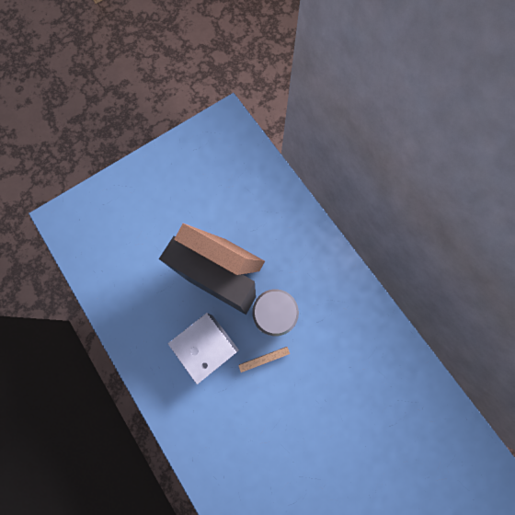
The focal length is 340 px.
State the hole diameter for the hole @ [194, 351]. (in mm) 13
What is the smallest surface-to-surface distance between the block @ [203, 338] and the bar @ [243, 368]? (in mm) 20
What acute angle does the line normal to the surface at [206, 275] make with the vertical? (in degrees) 0
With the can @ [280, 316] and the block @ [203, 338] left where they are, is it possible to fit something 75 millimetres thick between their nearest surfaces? no
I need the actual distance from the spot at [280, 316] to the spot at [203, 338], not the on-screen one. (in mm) 135
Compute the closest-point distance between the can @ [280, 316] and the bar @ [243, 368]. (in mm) 24
